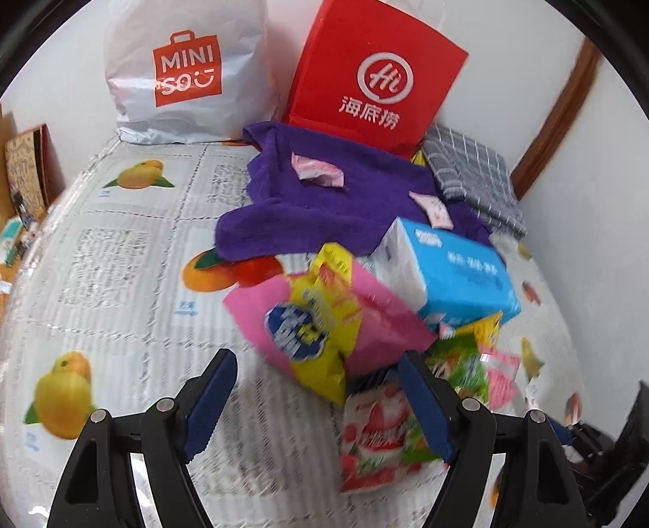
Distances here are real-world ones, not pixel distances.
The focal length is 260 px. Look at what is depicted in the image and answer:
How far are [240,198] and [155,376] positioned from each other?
0.619 feet

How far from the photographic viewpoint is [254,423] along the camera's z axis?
12.9cm

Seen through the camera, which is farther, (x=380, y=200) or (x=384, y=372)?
(x=380, y=200)

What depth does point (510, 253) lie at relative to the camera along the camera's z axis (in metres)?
0.436

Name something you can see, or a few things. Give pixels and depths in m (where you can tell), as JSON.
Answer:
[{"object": "purple towel", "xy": [322, 204]}, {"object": "red paper bag", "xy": [376, 75], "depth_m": 0.290}, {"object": "grey checked cloth", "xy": [472, 179], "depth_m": 0.434}, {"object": "blue tissue pack", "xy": [456, 271], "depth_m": 0.196}, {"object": "strawberry packet", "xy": [372, 438], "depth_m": 0.128}, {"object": "white Miniso bag", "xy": [185, 71]}]

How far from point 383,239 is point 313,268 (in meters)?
0.099

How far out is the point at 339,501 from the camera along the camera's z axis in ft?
0.352

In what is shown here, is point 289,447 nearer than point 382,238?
Yes

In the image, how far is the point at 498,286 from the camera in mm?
211

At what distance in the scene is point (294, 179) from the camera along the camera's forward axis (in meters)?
0.289

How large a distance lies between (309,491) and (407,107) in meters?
0.468

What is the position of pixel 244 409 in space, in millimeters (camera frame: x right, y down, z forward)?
(-49, 88, 132)

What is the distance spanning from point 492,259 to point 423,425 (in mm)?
233

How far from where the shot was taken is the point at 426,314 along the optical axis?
182 millimetres

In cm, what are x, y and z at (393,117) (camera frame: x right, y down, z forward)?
(10.9, -23.4, 34.9)

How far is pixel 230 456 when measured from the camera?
10.9 cm

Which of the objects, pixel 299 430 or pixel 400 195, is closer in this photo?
pixel 299 430

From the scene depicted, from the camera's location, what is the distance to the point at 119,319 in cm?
13.5
